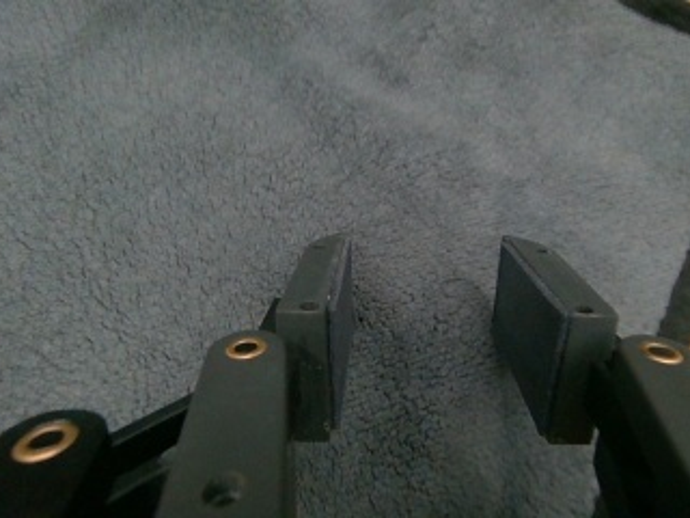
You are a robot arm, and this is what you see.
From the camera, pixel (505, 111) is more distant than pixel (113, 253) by 0.021 meters.
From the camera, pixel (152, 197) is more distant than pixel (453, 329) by 0.029 meters.
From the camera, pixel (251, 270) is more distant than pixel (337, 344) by 0.035 meters.
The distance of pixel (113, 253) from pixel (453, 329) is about 0.083 meters.
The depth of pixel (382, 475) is 0.096 meters.
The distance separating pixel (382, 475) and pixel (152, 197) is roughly 0.088 meters.
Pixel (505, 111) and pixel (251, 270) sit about 0.090 meters from each other.
